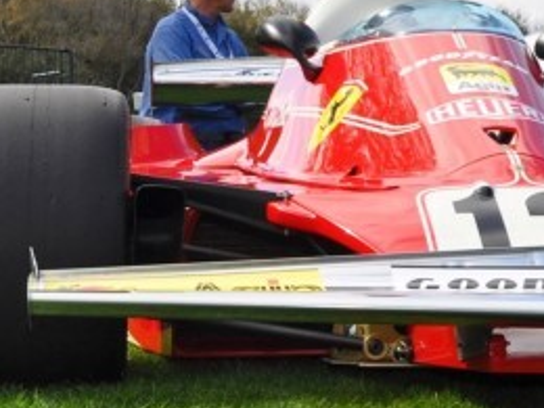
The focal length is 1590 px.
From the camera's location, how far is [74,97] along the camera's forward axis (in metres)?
4.65

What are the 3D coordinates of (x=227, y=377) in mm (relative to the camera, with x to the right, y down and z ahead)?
(-134, 536, 5051)

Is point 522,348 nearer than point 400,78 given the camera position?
Yes

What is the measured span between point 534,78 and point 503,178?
83 centimetres

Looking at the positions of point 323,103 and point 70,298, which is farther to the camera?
point 323,103

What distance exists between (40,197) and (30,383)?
20.6 inches

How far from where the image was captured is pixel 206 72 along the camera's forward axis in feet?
22.4

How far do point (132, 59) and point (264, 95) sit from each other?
32.3 metres

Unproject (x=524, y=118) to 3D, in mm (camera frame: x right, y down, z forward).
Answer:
(791, -268, 4968)

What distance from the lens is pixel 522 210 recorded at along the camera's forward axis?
4.19 meters

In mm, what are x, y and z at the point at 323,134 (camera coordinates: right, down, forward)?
(171, -231, 5374)

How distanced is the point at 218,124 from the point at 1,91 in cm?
310

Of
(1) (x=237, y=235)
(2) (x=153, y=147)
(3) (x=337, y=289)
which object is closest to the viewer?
(3) (x=337, y=289)

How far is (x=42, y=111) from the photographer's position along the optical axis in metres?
4.59

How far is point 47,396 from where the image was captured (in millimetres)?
4448

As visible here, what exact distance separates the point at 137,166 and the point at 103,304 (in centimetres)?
254

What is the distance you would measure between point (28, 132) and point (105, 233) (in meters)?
0.36

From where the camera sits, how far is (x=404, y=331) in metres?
4.08

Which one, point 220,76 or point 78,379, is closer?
point 78,379

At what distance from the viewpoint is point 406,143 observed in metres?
4.98

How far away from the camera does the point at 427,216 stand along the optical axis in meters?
4.23

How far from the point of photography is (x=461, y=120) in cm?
492

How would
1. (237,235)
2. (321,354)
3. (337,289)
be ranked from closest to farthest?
(337,289)
(321,354)
(237,235)
